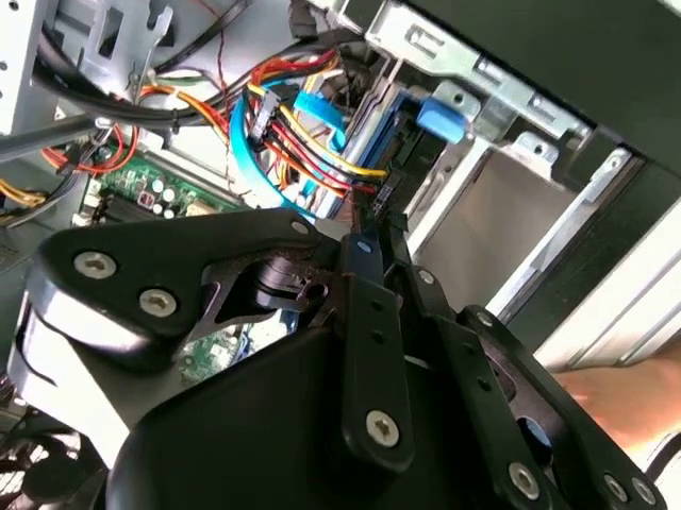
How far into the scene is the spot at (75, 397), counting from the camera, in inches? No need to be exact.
approx. 3 inches
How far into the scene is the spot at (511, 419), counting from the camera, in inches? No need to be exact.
approx. 3 inches
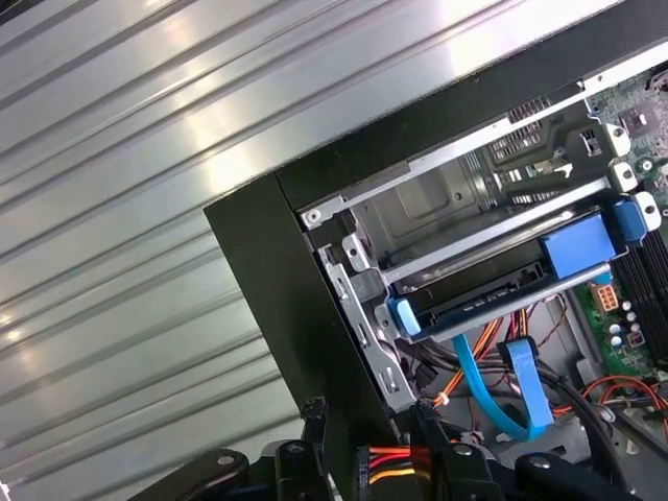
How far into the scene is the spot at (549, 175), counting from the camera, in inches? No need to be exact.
approx. 9 inches
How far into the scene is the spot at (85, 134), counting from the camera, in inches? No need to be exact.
approx. 14 inches
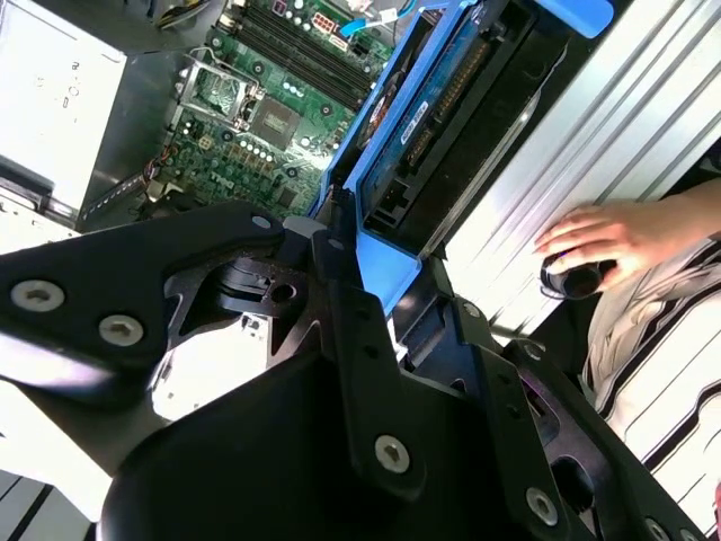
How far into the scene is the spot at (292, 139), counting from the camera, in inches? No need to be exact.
approx. 18 inches
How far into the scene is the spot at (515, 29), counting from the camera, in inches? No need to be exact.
approx. 5 inches
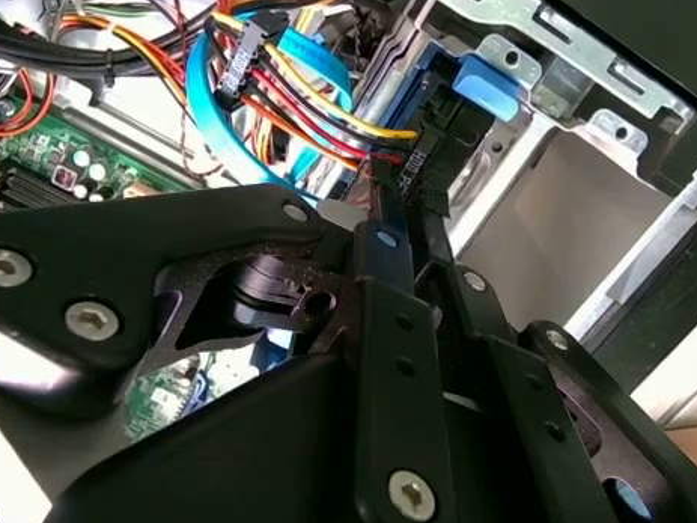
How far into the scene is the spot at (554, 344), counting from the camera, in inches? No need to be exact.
approx. 5 inches
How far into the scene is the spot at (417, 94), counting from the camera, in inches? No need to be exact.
approx. 6 inches
